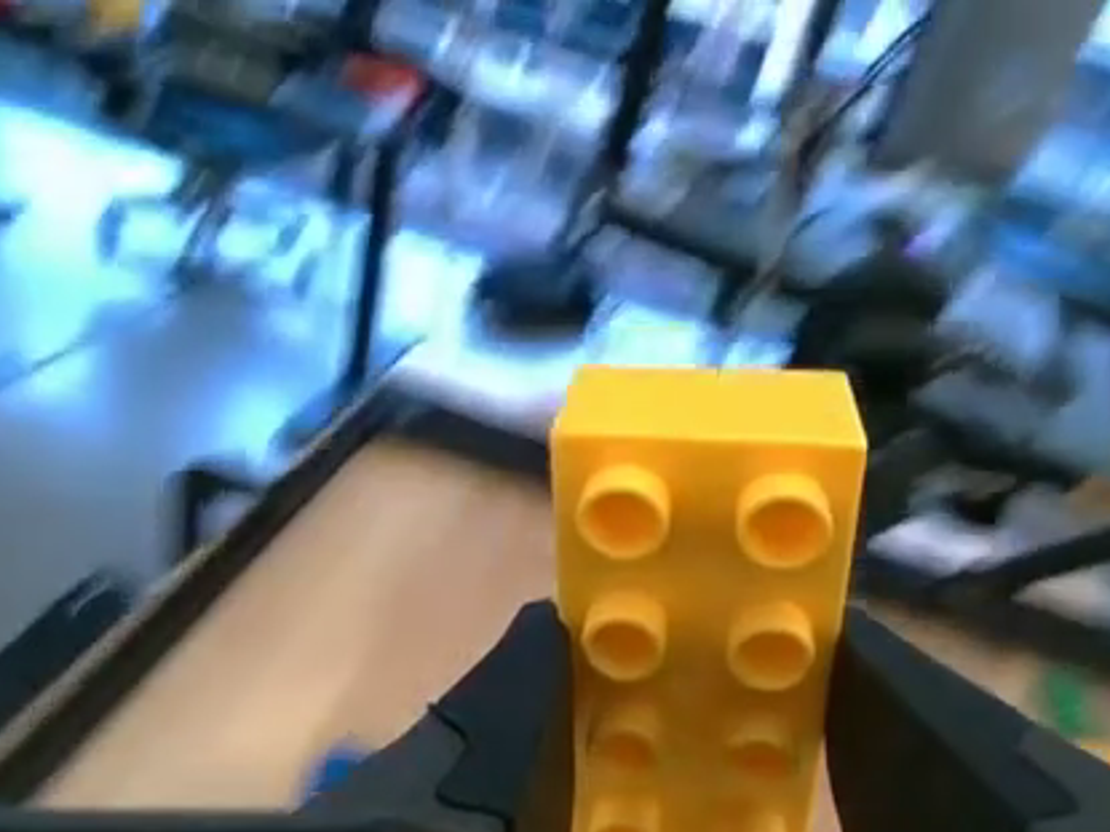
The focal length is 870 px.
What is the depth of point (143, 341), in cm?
233.0
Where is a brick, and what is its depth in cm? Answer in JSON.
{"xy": [710, 616], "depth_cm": 9.6}
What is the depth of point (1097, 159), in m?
3.038
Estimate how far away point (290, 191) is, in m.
3.273
